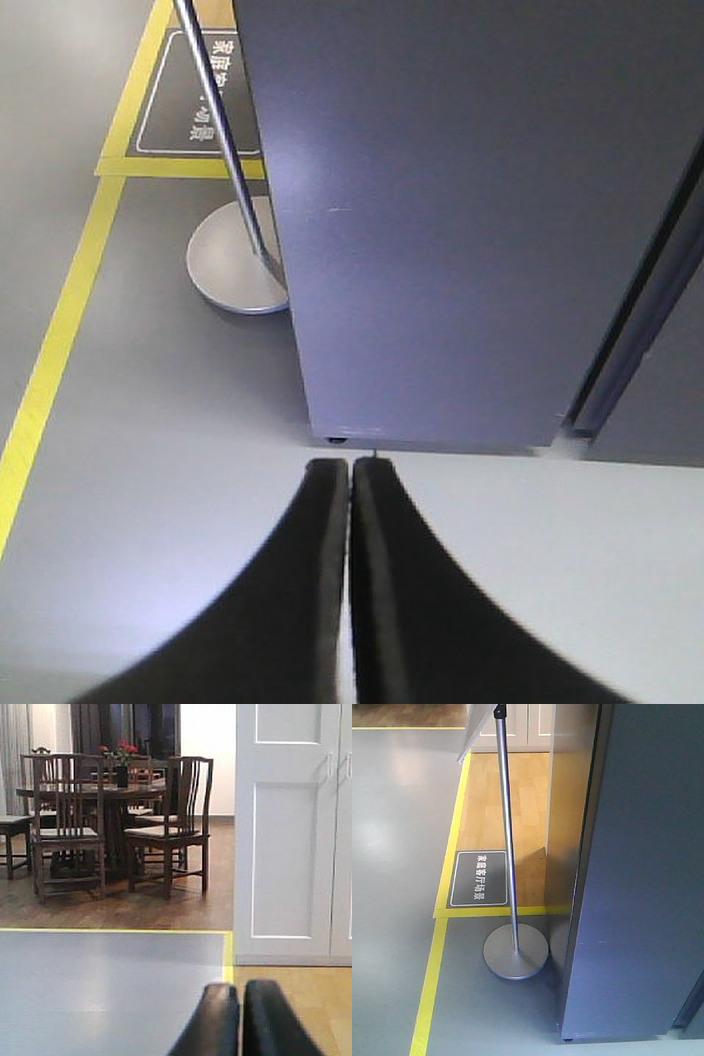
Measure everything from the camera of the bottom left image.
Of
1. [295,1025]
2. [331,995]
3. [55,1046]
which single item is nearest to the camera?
[295,1025]

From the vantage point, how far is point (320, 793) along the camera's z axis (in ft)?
9.335

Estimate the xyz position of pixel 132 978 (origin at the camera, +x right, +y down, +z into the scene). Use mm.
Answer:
(-194, 446, 2849)

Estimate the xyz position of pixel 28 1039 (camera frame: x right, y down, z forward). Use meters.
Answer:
(-0.525, 0.571, 2.300)

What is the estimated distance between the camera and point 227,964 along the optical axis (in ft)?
9.577

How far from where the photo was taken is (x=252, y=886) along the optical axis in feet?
9.788

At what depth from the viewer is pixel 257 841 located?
2.938 metres

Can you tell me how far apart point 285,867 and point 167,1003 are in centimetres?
88.3

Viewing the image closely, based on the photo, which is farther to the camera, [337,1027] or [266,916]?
[266,916]

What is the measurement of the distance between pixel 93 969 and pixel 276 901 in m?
0.932

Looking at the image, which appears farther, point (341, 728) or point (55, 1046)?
point (341, 728)

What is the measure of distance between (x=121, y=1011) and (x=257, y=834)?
1044mm

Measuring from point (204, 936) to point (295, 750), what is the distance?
3.688ft

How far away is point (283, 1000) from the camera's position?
104mm

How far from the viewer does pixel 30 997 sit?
2670 mm

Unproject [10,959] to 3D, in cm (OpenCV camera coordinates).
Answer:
(-81.6, 39.5, 319.8)

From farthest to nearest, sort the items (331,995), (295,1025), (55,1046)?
(331,995) → (55,1046) → (295,1025)

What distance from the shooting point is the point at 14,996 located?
8.833ft

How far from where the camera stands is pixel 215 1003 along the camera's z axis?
111mm

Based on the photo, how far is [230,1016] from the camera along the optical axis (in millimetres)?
101

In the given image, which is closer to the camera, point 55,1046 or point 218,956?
point 55,1046

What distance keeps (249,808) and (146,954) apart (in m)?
0.896

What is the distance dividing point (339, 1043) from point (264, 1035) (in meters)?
2.277
